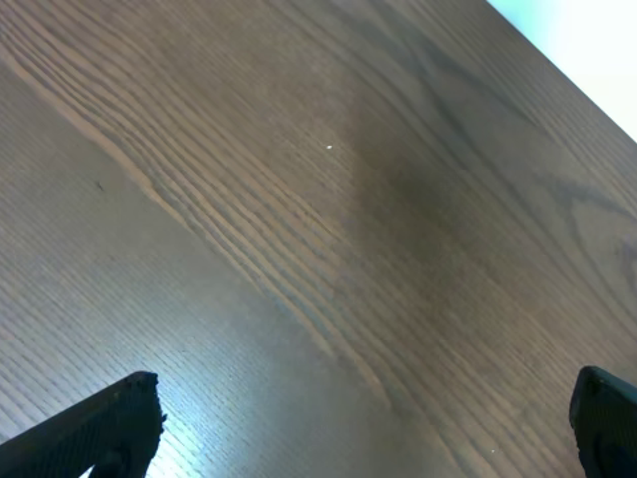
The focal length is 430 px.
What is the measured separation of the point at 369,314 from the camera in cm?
35.9

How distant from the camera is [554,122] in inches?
16.02

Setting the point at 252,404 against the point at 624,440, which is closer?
the point at 624,440

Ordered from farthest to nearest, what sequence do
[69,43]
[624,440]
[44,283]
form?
1. [69,43]
2. [44,283]
3. [624,440]

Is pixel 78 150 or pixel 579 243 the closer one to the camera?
pixel 78 150

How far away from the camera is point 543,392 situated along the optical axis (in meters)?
0.365

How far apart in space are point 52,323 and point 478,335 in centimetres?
33.8

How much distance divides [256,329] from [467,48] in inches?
12.95

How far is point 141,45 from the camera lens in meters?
0.374

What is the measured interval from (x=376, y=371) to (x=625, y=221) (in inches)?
11.45

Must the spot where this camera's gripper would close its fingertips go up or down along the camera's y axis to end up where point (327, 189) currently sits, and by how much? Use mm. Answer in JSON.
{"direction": "up", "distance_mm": 77}

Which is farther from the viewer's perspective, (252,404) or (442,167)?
(442,167)

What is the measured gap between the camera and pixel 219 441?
0.332 m

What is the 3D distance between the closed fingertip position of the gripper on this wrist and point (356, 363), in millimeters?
267

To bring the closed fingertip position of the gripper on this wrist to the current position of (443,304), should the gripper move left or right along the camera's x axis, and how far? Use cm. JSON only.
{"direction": "right", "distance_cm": 10.2}

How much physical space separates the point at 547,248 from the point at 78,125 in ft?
1.368

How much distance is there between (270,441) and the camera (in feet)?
1.101

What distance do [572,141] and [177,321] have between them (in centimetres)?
40.1

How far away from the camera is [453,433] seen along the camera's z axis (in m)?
0.351

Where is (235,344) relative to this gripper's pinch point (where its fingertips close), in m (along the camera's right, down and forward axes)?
(-0.072, 0.049, 0.249)

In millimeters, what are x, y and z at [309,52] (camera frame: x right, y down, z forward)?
(-7, -168, 390)

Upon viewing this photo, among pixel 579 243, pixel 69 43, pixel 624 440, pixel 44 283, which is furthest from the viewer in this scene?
pixel 579 243

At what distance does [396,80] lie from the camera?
0.395 meters

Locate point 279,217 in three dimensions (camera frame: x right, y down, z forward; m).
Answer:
(-0.032, -0.018, 0.364)

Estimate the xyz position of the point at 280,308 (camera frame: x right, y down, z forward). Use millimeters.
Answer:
(-30, 56, 352)

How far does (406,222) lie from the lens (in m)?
0.375

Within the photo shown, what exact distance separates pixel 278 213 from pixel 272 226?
1.2 cm
